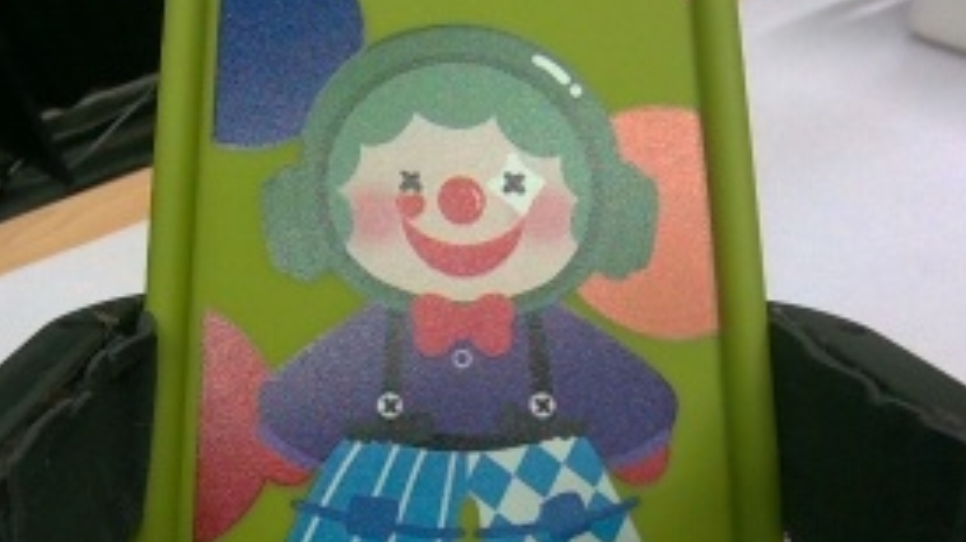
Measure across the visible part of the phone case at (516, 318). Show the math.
Actual size ≈ 6.6 cm
Edges: (159, 318), (764, 318)
Size in pixels = 764 − 159 = 605 px
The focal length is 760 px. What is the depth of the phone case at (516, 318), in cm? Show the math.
Depth = focal length × actual size ÷ size in pixels = 760 × 6.6 ÷ 605 = 8.3 cm
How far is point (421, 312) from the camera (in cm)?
8.4
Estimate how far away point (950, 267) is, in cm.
28.0
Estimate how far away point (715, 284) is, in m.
0.08
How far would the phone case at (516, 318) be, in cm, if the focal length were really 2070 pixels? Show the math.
Depth = focal length × actual size ÷ size in pixels = 2070 × 6.6 ÷ 605 = 22.6 cm
